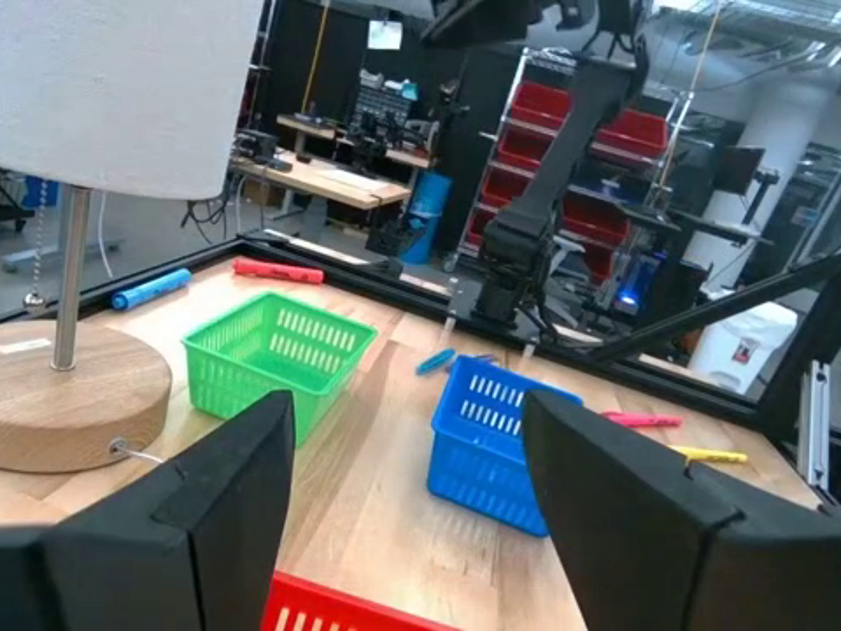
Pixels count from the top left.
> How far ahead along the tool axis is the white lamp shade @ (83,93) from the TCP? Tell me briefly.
Roughly 185mm.
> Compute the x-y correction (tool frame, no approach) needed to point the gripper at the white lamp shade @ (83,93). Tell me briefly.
Just 140mm left and 66mm up.
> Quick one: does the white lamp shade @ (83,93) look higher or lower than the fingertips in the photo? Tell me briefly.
The white lamp shade @ (83,93) is higher in the photo.
